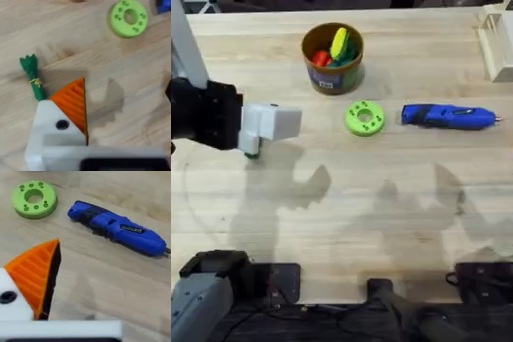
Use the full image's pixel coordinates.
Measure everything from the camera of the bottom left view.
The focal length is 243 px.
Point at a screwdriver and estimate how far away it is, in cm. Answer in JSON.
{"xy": [118, 231], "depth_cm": 46.4}
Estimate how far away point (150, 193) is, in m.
0.57
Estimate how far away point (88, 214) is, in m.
0.48
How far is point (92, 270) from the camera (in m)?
0.46
